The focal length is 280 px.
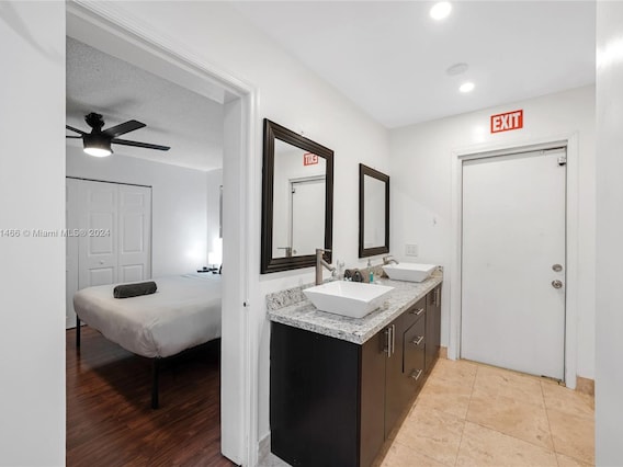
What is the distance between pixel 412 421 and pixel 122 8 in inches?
104

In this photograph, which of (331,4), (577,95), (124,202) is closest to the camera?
(331,4)

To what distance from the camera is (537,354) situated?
2421 millimetres

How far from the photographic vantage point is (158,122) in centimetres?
312

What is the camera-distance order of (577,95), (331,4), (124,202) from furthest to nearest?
(124,202) → (577,95) → (331,4)

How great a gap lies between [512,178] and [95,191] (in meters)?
5.15

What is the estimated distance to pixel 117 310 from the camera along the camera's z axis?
247 cm

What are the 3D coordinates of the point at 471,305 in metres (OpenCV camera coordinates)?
(1.57, 0.70, 2.72)

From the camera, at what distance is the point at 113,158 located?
171 inches

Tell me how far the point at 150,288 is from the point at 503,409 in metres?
3.32

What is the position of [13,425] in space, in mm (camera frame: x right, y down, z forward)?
(-796, 516, 786)

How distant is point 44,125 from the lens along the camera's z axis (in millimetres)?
835

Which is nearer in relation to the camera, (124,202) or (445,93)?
(445,93)

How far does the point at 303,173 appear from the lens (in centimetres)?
194

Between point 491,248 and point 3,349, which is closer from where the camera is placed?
point 3,349

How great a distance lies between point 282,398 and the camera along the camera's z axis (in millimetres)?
1589

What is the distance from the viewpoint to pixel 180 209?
5179 mm

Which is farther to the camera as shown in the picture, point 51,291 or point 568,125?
point 568,125

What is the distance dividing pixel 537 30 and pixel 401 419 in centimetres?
254

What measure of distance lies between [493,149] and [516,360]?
6.33 ft

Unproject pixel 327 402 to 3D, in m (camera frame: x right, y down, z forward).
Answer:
(0.08, 0.84, 1.40)

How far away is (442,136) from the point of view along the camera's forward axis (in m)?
2.79

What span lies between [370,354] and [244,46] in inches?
67.7
